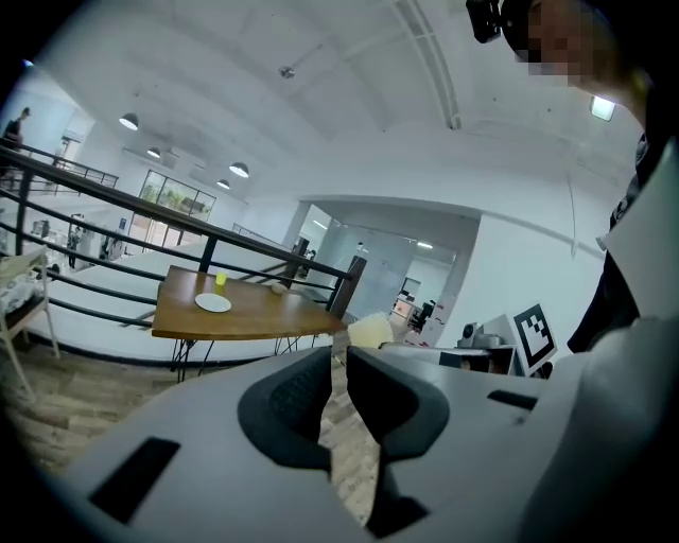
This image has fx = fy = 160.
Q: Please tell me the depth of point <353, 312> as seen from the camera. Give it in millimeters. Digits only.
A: 4244
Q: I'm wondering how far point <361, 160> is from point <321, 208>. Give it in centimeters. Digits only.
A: 203.0
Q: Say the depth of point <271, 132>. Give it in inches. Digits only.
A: 115.0
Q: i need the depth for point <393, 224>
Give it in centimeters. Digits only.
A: 392.2
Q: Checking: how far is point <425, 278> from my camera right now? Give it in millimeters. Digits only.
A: 3920
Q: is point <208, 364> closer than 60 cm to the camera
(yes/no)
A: No.
